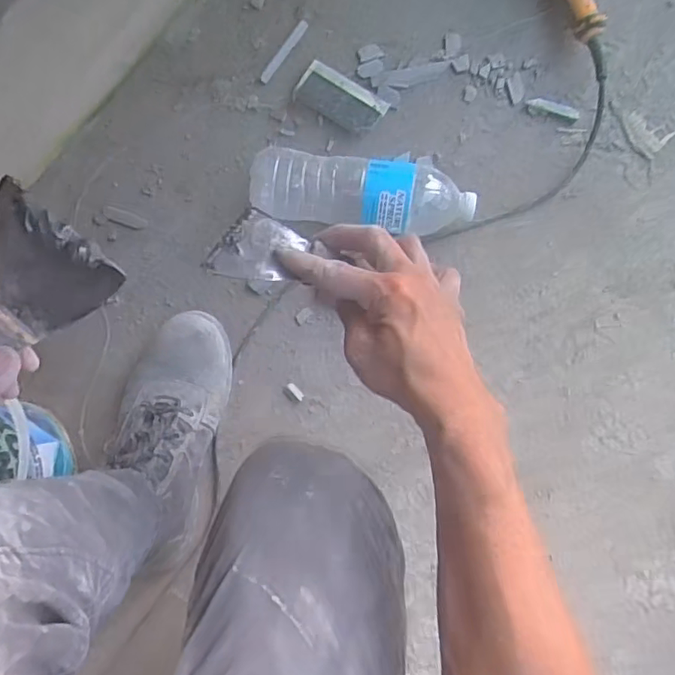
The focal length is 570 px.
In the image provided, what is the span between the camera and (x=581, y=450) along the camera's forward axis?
0.655 m

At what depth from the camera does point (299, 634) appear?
366mm

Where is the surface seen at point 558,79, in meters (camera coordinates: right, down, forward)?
(0.272, -0.319, 0.706)

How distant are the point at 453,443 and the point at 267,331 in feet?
1.254

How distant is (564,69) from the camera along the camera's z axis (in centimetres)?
71.2

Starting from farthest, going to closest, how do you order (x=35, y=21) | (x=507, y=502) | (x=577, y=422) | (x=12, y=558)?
1. (x=577, y=422)
2. (x=35, y=21)
3. (x=507, y=502)
4. (x=12, y=558)

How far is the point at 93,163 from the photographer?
72.2 centimetres

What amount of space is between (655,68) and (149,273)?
2.197 feet

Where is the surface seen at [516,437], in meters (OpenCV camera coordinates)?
(0.208, 0.117, 0.668)

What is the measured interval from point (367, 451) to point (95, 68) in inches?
21.52

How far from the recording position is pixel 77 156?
72.3 centimetres

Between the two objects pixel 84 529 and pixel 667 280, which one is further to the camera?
pixel 667 280

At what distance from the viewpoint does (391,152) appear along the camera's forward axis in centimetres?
69.9

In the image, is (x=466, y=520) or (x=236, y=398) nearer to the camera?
(x=466, y=520)

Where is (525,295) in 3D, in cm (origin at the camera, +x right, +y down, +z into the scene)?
(22.2, -4.9, 67.7)

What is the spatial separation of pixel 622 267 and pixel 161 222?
0.557 m

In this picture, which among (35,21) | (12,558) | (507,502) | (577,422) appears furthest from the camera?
(577,422)

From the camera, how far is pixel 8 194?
11.13 inches

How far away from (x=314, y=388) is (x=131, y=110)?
0.426 m

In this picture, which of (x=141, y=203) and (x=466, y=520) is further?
(x=141, y=203)

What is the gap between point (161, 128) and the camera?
0.726m

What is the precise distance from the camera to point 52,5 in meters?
0.568

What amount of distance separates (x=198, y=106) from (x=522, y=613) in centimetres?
66.7
